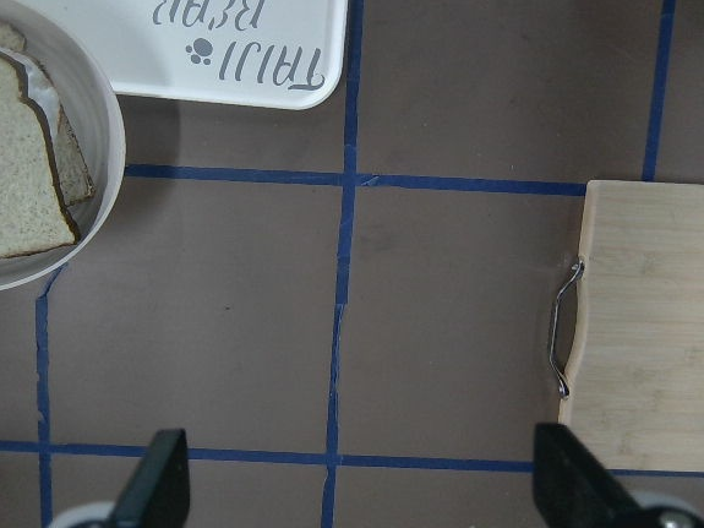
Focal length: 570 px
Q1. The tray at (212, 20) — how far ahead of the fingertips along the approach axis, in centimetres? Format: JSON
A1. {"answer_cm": 28.8}

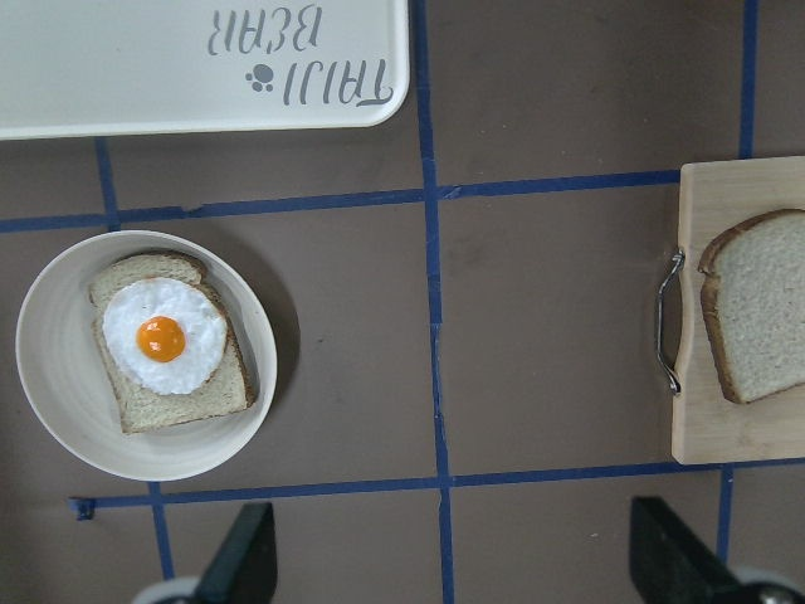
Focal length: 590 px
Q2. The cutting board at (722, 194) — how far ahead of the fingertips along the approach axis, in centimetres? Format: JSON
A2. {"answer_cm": 28.3}

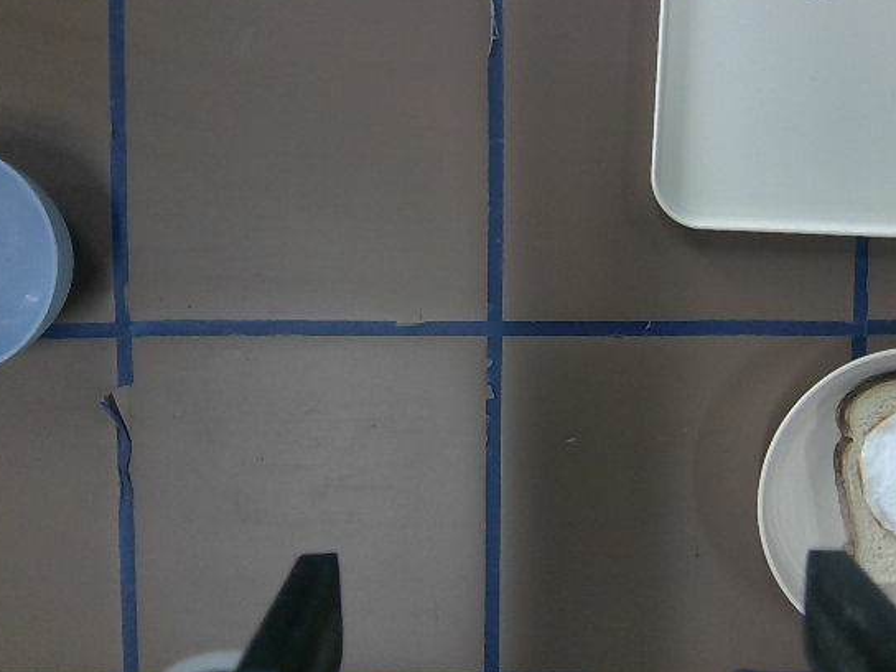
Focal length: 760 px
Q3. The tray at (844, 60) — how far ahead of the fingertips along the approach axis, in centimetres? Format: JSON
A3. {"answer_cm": 35.2}

